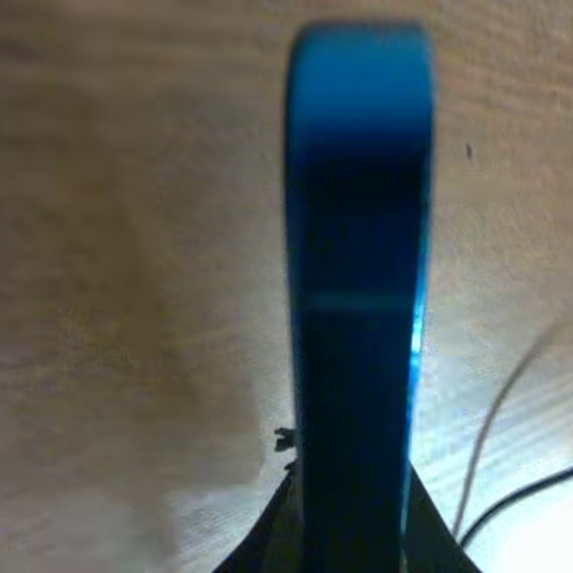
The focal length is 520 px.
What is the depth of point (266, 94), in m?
0.141
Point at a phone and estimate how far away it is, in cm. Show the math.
Pixel: (358, 271)
Edge pixels: (290, 295), (421, 299)
Span in the image = sqrt((421 - 290)^2 + (299 - 295)^2) = 131 px
Actual span ≈ 1.3 cm
Depth = focal length * actual span / span in the image = 520 * 1.3 / 131 = 5.2 cm
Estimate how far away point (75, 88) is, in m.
0.113
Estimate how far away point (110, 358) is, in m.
0.131
